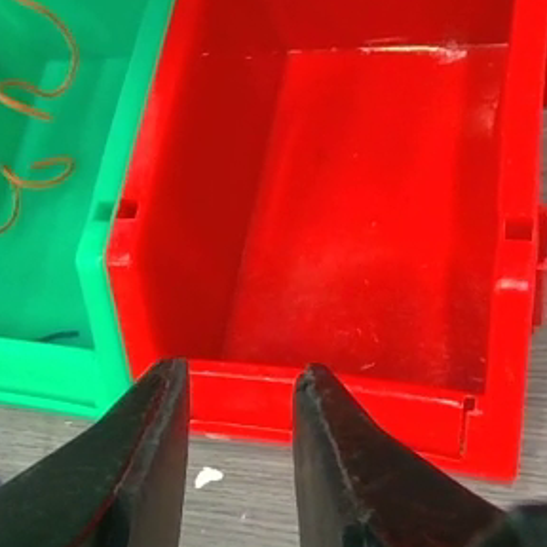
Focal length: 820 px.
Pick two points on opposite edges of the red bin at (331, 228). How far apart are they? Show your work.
Actual size ≈ 12.0 cm
Edge pixels: (145, 112), (537, 174)
Size in the image = √((537 − 145)² + (174 − 112)²) = 397 px
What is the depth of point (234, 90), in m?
0.300
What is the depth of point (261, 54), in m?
0.323
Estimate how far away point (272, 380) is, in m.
0.251
